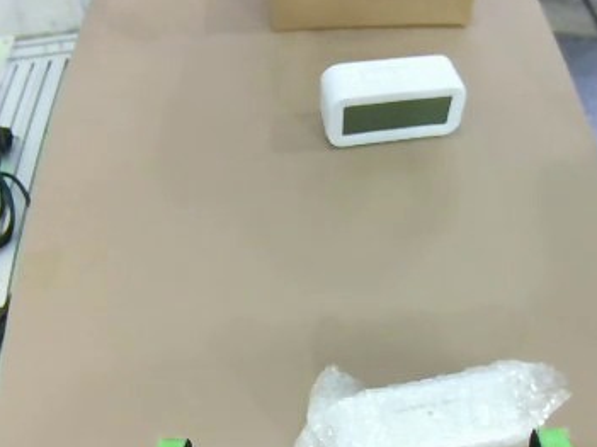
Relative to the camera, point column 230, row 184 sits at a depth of 23.5 in.
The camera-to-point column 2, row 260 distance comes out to 28.0 in.
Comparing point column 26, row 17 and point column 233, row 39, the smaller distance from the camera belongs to point column 233, row 39.
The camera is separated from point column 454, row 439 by 15.1 in.
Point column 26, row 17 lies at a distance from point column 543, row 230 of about 77.0 in.
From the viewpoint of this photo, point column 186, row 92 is 26.3 in away.
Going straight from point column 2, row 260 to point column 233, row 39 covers 15.3 in.
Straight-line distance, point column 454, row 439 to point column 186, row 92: 18.2 in.
